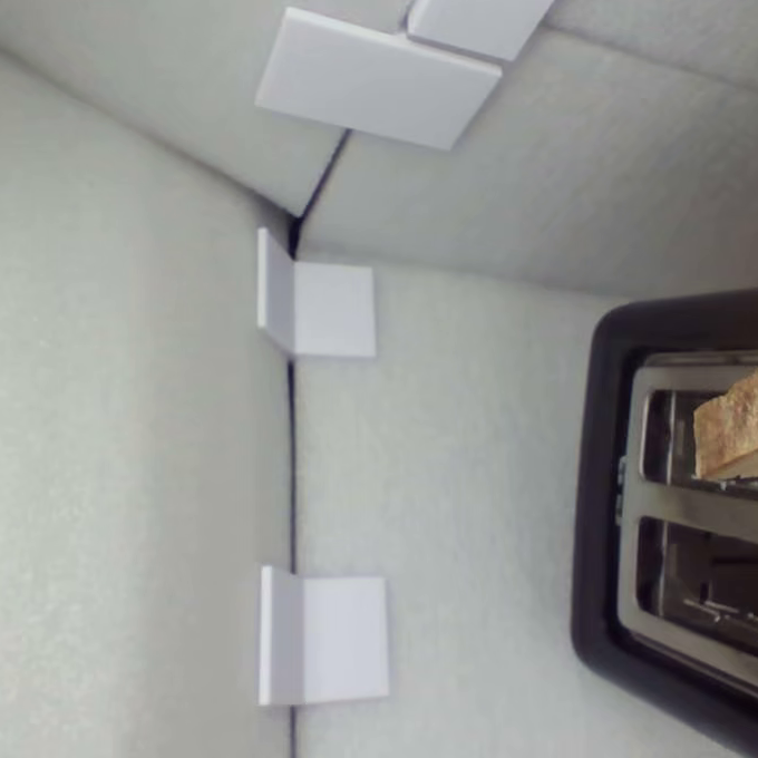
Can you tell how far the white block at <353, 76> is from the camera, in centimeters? The white block at <353, 76> sits about 45.5 cm away.
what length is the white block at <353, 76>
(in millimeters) 121 mm.
